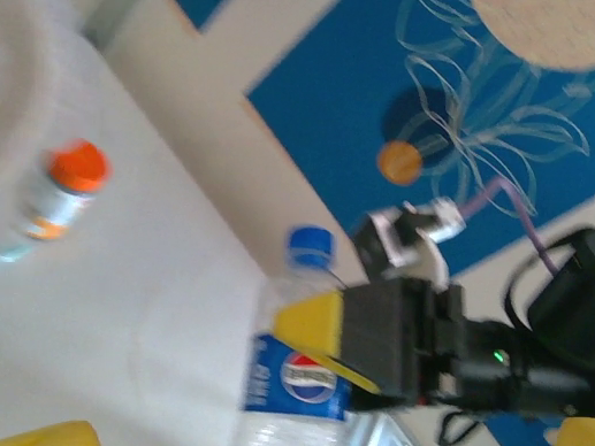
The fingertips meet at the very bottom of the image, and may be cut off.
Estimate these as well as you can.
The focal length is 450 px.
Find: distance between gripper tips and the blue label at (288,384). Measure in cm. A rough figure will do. 14 cm
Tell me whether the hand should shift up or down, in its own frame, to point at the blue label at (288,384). down
